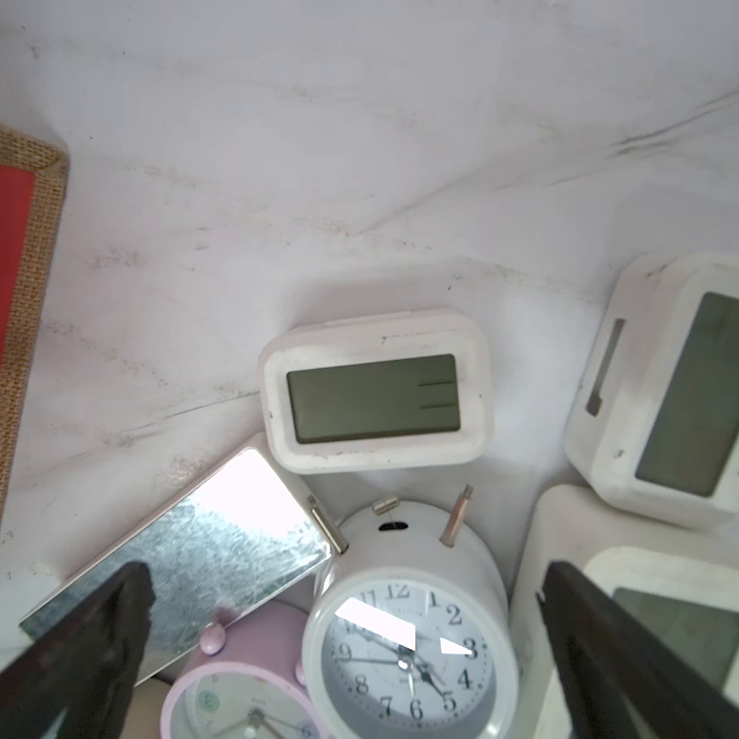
1. In the camera frame, which vertical direction should the end effector take to move away from the lilac clock near (241,698): up or down? Answer in JSON.
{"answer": "up"}
2. Say left or right: where is the gripper relative to the white round clock near (407,640) in the picture? Answer in JSON.
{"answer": "left"}
3. Measured against the white round clock near (407,640), does the shiny plate near (201,544) sit left or right in the frame? Answer in JSON.
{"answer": "left"}
4. in the picture, is the shiny plate near (201,544) down or up relative to the digital clock near (374,390)? Answer in JSON.
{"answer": "down"}
5. Left or right in the image: which way should the lilac clock near (241,698) be moved to line up with the gripper? Answer in JSON.
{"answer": "right"}
6. The shiny plate near (201,544) is the destination. Which way should the digital clock near (374,390) be pushed: left or right? Answer in JSON.
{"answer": "left"}
7. Which way does the white round clock near (407,640) have to go in the picture to reach the digital clock near (374,390)? Up or down? Answer in JSON.
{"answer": "up"}
